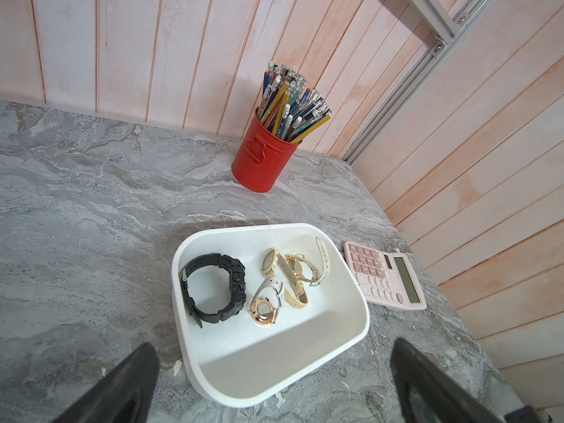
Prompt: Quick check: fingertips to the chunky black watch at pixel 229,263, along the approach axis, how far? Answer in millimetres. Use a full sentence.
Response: Counting only the direction the gripper points, the chunky black watch is ahead of the jaw tips by 171 millimetres.

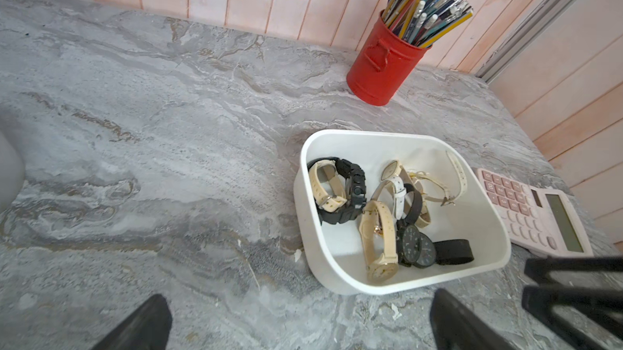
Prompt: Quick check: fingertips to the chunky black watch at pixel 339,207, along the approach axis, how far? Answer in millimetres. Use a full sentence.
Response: Counting only the direction the gripper points, the chunky black watch at pixel 339,207 is ahead of the jaw tips by 168 millimetres.

